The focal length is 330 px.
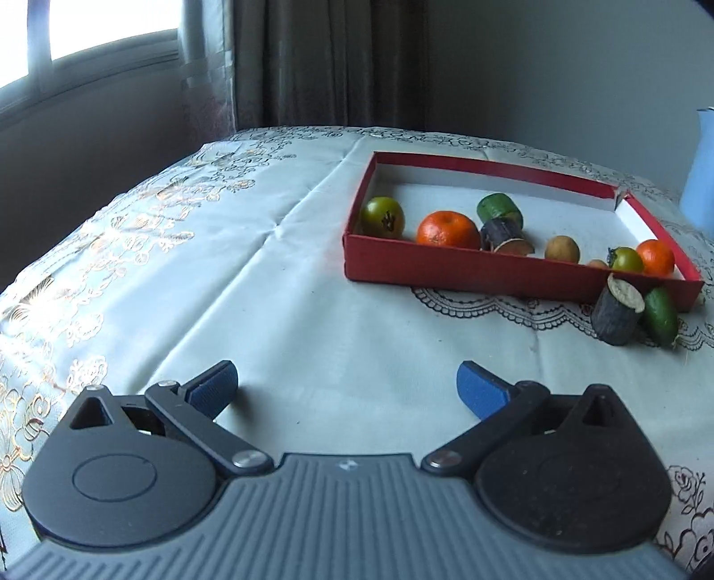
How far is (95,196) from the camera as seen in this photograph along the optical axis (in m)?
0.613

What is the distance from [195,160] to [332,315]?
44.8 centimetres

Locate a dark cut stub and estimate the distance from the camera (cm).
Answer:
[507,232], 20.6 cm

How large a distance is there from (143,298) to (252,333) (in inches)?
3.83

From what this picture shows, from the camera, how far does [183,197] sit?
1.155ft

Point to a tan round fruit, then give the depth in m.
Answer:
(562, 248), 0.211 m

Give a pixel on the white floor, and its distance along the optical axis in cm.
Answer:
(497, 327), 18.5 cm

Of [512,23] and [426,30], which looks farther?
[426,30]

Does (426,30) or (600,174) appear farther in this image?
(426,30)

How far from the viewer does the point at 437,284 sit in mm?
211

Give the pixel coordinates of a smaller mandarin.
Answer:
[656, 257]

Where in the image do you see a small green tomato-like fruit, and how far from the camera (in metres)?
(627, 259), 0.192 metres

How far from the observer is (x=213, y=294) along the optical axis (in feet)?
0.697

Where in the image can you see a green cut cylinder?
(500,210)

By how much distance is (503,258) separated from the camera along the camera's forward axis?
0.186 metres

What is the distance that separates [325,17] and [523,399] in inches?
37.50

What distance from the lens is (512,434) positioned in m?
0.069

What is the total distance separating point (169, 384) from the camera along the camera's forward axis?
0.095m

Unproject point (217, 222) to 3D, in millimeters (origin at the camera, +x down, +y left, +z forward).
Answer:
(-57, 123, 296)

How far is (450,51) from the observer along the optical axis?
1.008 metres

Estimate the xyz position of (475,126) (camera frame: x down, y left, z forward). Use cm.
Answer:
(-60.8, -49.2, 112.3)

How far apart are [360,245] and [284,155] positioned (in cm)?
33.0
